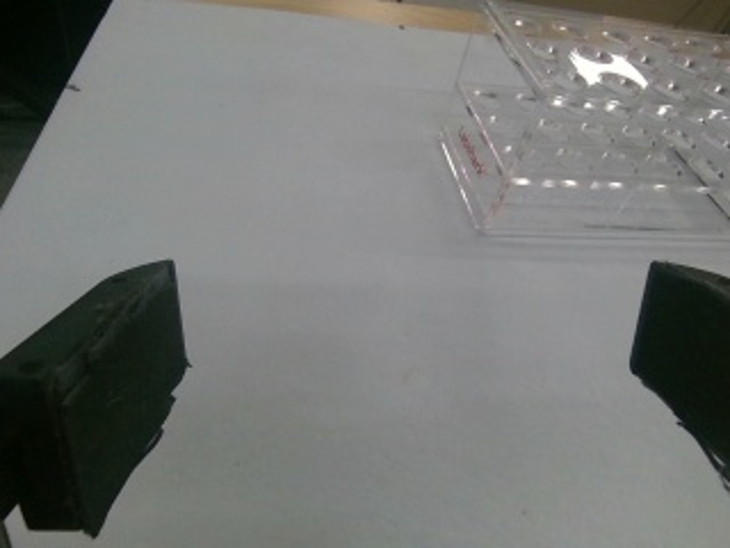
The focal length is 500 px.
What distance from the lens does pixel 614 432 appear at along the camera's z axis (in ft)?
0.565

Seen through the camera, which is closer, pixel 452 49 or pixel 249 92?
pixel 249 92

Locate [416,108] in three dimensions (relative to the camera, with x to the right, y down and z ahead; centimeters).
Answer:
(3.1, -9.9, 29.6)

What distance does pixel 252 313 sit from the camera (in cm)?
17.9

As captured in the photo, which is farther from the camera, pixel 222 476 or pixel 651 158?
pixel 651 158

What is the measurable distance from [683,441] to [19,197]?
0.269 metres

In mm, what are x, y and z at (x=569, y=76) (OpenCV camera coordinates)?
(77, -74, 187)

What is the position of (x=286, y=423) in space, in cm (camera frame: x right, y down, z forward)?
(-2.5, 4.7, 15.4)

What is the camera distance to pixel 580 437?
169mm

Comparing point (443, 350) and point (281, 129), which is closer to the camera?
point (443, 350)

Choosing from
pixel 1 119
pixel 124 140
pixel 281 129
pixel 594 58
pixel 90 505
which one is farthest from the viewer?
pixel 1 119

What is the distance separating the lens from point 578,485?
0.157 meters

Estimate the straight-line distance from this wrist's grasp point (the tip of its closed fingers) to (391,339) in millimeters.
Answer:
72

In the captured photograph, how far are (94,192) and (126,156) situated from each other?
0.027 m

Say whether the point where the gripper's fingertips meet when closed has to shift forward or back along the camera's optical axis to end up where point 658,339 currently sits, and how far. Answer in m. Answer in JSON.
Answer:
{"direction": "back", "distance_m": 0.021}

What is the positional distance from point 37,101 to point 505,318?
4.352ft

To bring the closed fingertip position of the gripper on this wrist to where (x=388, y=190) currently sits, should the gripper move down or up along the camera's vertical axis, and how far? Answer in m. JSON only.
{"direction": "up", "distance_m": 0.047}

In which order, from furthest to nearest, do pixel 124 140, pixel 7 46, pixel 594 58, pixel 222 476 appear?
pixel 7 46
pixel 124 140
pixel 594 58
pixel 222 476

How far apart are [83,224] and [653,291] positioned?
0.195 metres

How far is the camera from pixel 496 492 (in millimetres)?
151

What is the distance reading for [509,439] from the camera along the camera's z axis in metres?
0.164

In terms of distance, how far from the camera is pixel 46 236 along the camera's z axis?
186 millimetres

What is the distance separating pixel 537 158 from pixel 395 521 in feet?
0.498

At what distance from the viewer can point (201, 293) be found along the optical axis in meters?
0.181

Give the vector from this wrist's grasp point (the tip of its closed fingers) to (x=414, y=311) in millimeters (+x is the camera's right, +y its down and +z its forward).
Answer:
(11, 8, 80)

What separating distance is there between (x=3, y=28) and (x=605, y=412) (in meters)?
1.360

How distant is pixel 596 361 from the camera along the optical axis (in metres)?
0.192
